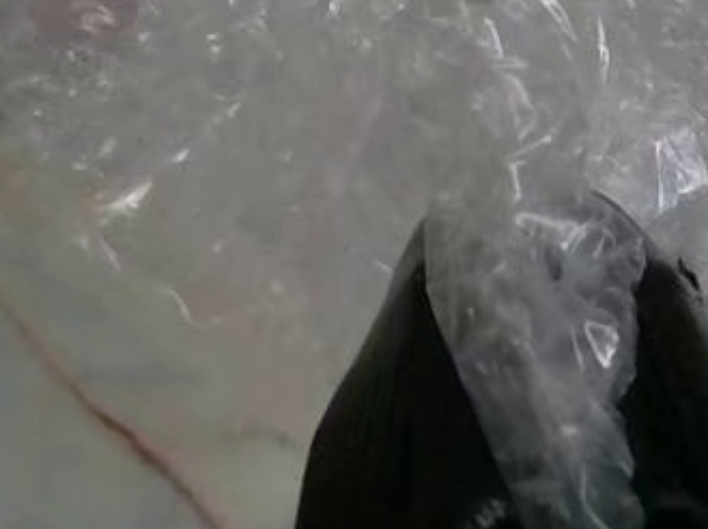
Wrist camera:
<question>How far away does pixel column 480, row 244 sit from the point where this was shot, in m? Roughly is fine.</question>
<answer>Looks like 0.07 metres.</answer>
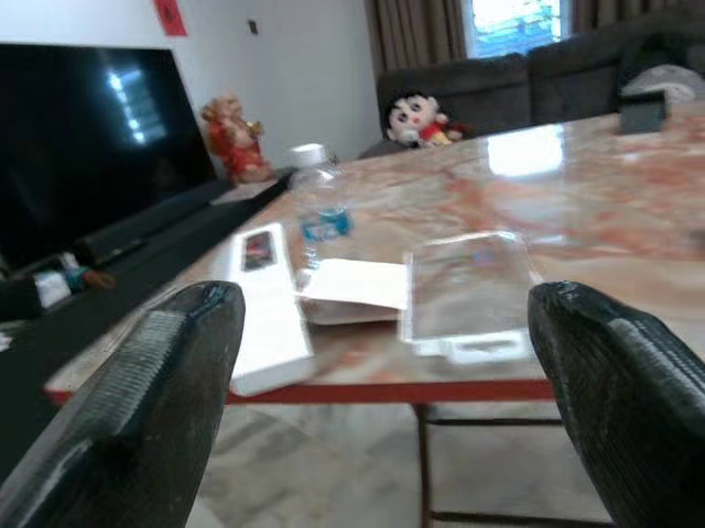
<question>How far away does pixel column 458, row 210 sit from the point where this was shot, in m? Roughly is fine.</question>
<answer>Looks like 0.61 metres.</answer>
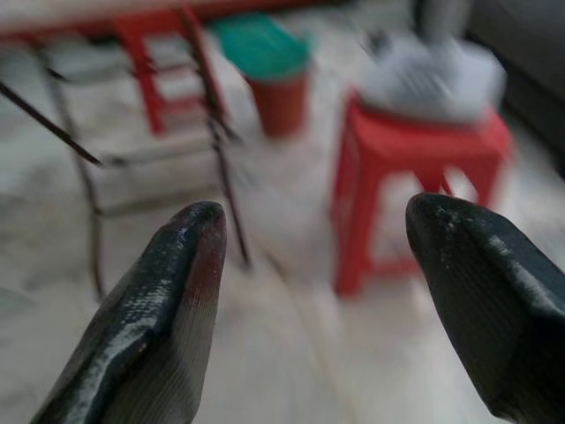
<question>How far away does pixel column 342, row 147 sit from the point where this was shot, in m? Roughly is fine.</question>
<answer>Looks like 0.96 metres.</answer>
